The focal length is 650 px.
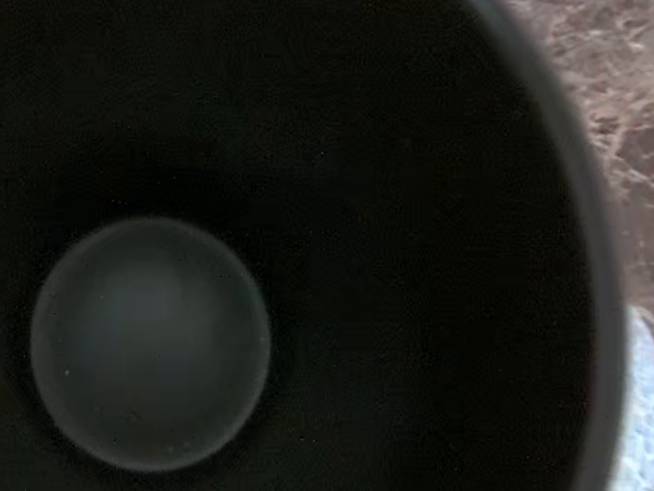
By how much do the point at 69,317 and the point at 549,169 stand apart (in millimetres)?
103

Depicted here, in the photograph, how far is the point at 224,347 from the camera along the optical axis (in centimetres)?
14.5

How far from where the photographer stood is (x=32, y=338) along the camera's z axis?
13.2 cm

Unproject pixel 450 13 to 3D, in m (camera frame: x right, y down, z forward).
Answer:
(0.012, -0.022, 0.077)

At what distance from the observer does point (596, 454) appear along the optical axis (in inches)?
2.70

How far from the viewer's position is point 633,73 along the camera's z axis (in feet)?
0.849

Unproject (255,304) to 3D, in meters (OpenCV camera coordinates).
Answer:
(-0.017, 0.013, 0.148)

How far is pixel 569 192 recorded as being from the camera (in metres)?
0.073

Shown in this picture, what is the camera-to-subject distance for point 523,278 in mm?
81

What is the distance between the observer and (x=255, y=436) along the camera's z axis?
136 millimetres

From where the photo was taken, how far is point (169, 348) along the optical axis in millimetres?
142

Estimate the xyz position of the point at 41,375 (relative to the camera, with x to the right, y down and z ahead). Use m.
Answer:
(-0.063, 0.027, 0.133)

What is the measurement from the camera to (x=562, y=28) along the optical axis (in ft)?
0.839
